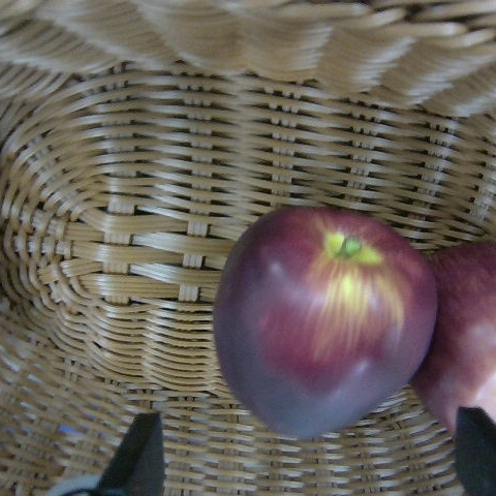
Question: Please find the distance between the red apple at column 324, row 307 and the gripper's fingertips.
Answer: The gap is 3.9 cm.

